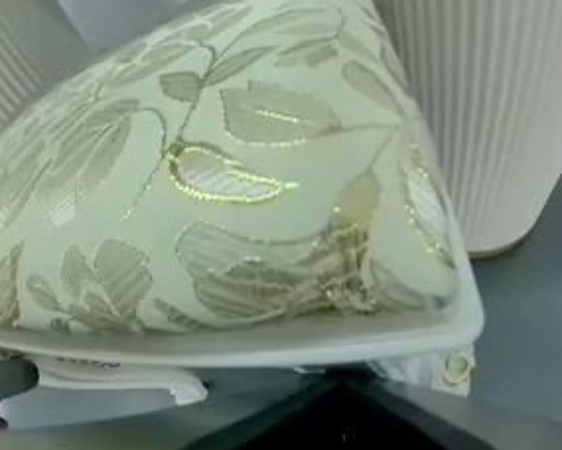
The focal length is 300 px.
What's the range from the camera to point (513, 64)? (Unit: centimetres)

about 16.7 centimetres

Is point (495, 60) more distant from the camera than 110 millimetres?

yes

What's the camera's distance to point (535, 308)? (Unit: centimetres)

about 32.3 centimetres

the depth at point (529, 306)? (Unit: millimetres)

about 328 millimetres

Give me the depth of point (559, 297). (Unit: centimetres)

about 31.4 centimetres

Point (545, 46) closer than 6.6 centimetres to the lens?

no

